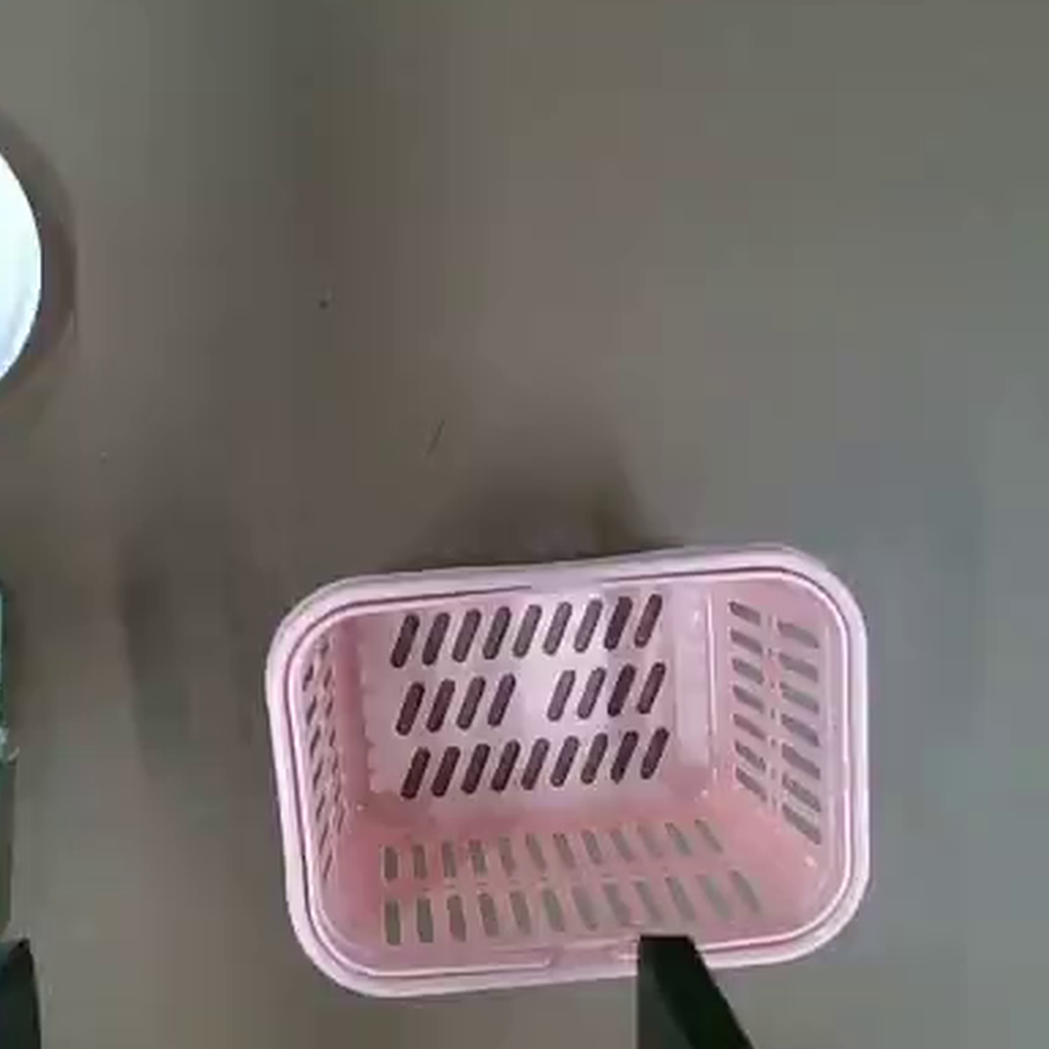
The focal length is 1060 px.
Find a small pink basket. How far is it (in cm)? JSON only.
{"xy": [543, 764], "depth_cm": 64.4}
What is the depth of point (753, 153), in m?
0.595
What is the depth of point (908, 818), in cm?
65.1
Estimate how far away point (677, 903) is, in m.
0.544
